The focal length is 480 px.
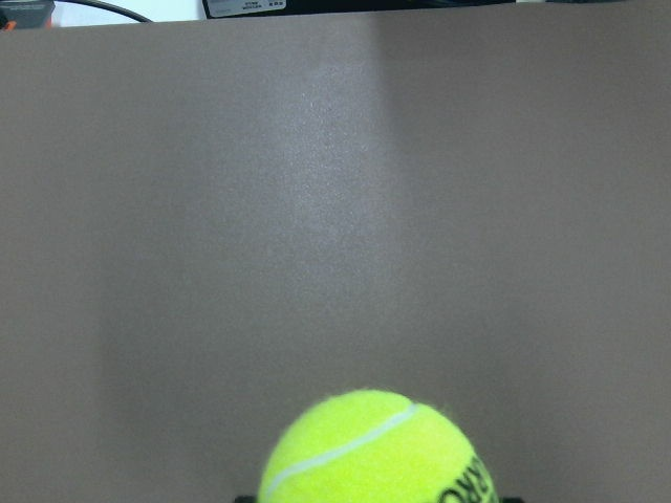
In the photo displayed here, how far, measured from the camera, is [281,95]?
9.12 inches

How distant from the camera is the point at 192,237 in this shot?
20.7cm

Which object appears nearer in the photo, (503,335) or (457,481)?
(457,481)

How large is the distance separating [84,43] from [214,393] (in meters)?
0.182

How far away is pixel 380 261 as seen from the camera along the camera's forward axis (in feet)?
0.675

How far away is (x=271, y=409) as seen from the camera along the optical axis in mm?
185

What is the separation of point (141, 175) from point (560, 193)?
189 mm

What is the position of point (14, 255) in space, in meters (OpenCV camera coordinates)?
(-0.134, 0.002, 0.202)

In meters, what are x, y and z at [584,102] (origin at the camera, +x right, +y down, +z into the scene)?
(0.122, -0.072, 0.236)

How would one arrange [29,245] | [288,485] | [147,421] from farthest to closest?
[29,245], [147,421], [288,485]

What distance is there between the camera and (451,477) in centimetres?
13.0

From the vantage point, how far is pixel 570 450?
0.184 meters

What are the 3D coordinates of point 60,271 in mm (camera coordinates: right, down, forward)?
(-114, 9, 200)

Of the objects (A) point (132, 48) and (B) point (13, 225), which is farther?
(A) point (132, 48)

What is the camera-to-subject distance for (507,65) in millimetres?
242

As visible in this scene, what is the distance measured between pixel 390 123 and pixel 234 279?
0.103m

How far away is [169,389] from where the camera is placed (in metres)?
0.186

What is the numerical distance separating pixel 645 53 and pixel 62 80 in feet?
0.954

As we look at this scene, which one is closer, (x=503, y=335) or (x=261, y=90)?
(x=503, y=335)

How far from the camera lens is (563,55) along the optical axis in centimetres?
24.5

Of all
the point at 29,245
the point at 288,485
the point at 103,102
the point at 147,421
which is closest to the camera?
the point at 288,485

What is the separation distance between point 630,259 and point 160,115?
0.221m
